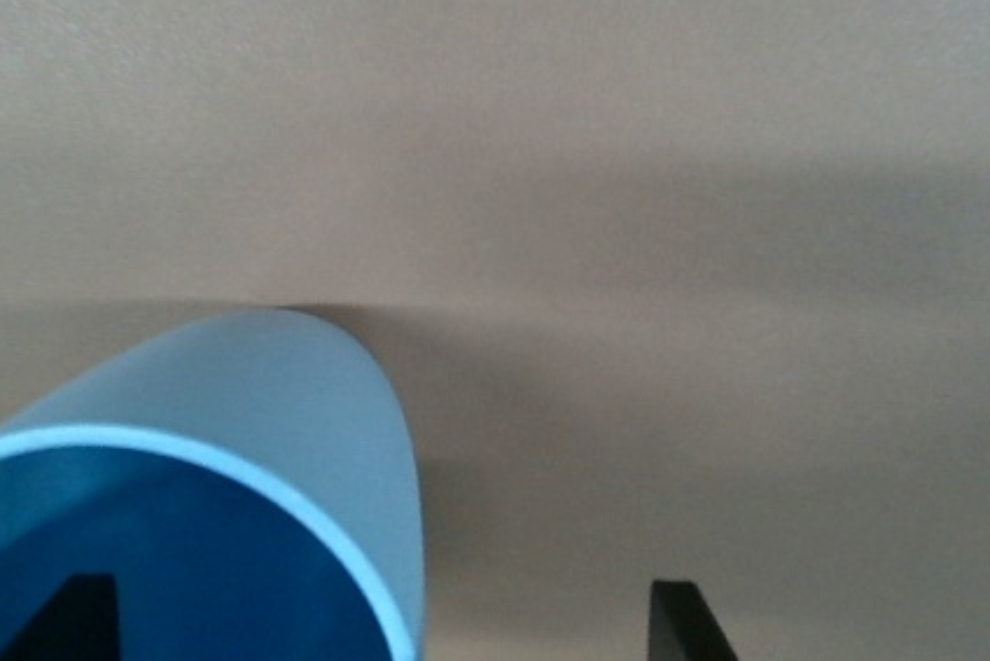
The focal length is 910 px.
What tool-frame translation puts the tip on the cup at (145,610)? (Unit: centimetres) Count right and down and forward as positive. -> (-4.9, 0.9, 1.3)
